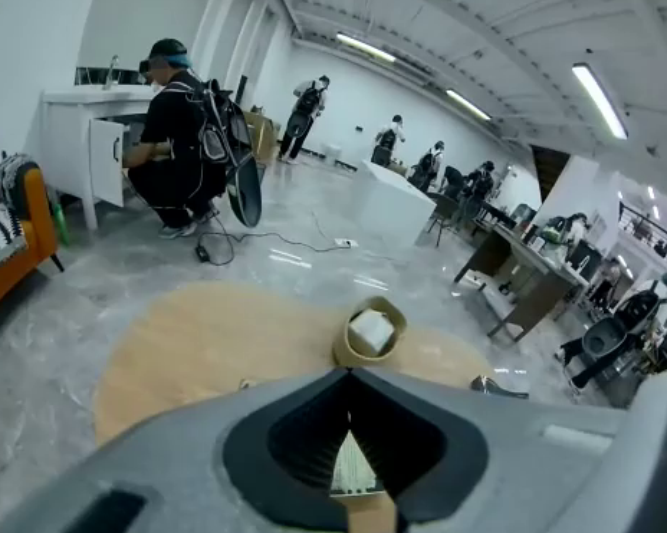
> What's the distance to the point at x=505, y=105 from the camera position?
Maybe 309.3 cm.
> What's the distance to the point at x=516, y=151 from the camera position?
Maybe 422.6 cm.
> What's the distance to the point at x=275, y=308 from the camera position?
Maybe 51.1 cm.
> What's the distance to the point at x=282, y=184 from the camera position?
Maybe 260.0 cm.
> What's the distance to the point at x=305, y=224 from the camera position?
Maybe 193.2 cm.
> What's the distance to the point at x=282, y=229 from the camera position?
Maybe 173.7 cm.
